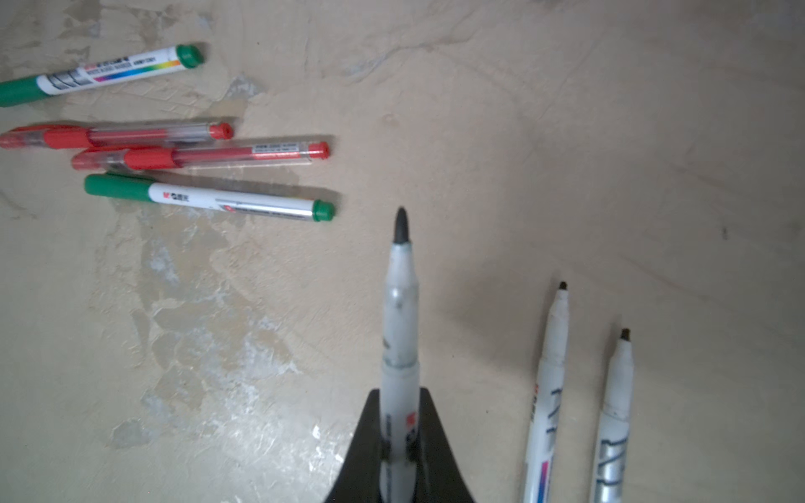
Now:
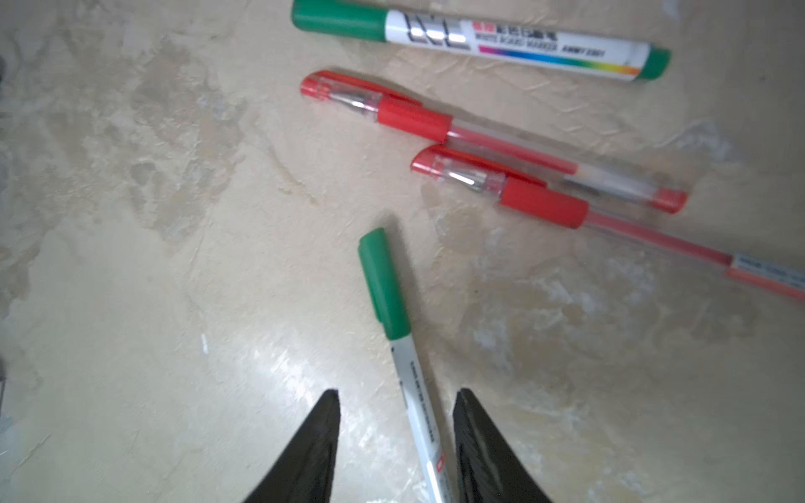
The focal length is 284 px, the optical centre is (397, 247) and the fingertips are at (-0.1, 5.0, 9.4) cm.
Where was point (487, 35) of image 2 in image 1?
[92, 70]
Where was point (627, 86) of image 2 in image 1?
[194, 72]
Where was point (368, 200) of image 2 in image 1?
[68, 202]
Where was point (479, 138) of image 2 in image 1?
[111, 134]
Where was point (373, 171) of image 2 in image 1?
[67, 181]
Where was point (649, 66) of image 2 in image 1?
[182, 56]
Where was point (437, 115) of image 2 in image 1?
[80, 129]
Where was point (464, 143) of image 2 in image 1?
[103, 141]
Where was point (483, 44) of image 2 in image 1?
[95, 76]
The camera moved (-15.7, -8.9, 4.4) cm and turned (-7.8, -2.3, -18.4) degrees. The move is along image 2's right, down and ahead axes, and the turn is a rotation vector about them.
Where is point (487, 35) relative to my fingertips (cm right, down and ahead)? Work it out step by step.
In image 1: (92, 70)
Lens distortion: small
With the camera's turn undone = (92, 70) rotated by (7.8, 2.3, 18.4) degrees = (162, -78)
Disparity in x = 162 - 487 = -325 px
Pixels from centre = 162 - 397 = -235 px
Depth = (focal length * move right - pixels from centre * move ahead) / disparity = (284 * (-15.7) - (-235) * 4.4) / (-325) = (-4458.8 - (-1034)) / (-325) = -3424.8 / (-325) = 10.5 cm
Right of the camera ≈ 3.3 cm
Down from the camera ≈ -7.3 cm
From the fingertips = (right, down, depth) - fingertips = (3.3, -7.3, 10.5) - (-0.1, 5.0, 9.4) = (3.4, -12.3, 1.1) cm
Between the fingers? no
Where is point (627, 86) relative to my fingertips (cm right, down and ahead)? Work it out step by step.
In image 1: (194, 72)
Lens distortion: small
With the camera's turn undone = (194, 72) rotated by (7.8, 2.3, 18.4) degrees = (265, -42)
Disparity in x = 265 - 627 = -362 px
Pixels from centre = 265 - 397 = -132 px
Depth = (focal length * move right - pixels from centre * move ahead) / disparity = (284 * (-15.7) - (-132) * 4.4) / (-362) = (-4458.8 - (-580.8)) / (-362) = -3878 / (-362) = 10.7 cm
Right of the camera ≈ 8.7 cm
Down from the camera ≈ -5.7 cm
From the fingertips = (right, down, depth) - fingertips = (8.7, -5.7, 10.7) - (-0.1, 5.0, 9.4) = (8.8, -10.7, 1.3) cm
Between the fingers? no
